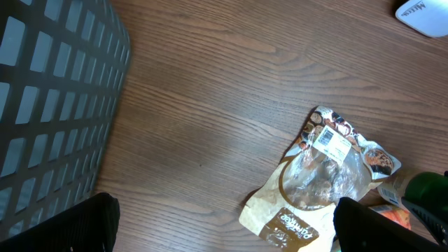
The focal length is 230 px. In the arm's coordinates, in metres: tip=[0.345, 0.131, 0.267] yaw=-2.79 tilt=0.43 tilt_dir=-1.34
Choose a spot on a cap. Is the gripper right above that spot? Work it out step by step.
Cap: pixel (428, 187)
Spot straight below the gripper: (214, 142)
Gap right in the image ≈ 0.283 m
Gap up in the image ≈ -0.050 m
Image right, in the arm's axes = (cos(yaw), sin(yaw)) = (cos(-2.79), sin(-2.79)) = (-0.939, -0.344)
Image up, in the arm's axes = (-sin(yaw), cos(yaw)) = (0.344, -0.939)
Move = gap right · image right + gap up · image up = 0.283 · (-0.939, -0.344) + (-0.050) · (0.344, -0.939) = (-0.283, -0.050) m
Goal = tip + move = (0.345, 0.131) + (-0.283, -0.050) = (0.062, 0.081) m
Length of the move = √((-0.283)² + (-0.050)²) = 0.287 m
Lined up (within 0.02 m)? 0.287 ≥ 0.02, so no
